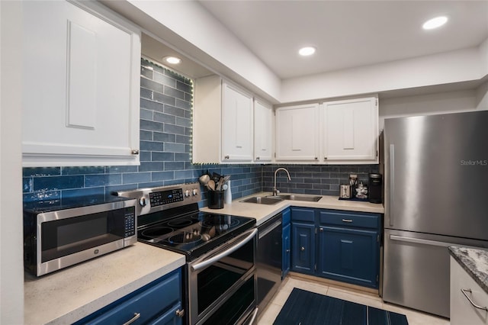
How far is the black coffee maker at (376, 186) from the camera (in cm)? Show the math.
Opposite edges: (375, 173), (375, 203)
Physical size ≈ 33.0 cm
Apparent size = 203 - 173 = 30 px
Focal length ≈ 230 px
Distance = focal length · physical size / apparent size = 230 · 33.0 / 30 = 253.0 cm
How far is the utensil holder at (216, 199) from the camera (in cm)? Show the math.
Opposite edges: (215, 190), (215, 209)
Physical size ≈ 17.7 cm
Apparent size = 209 - 190 = 19 px
Distance = focal length · physical size / apparent size = 230 · 17.7 / 19 = 214.3 cm
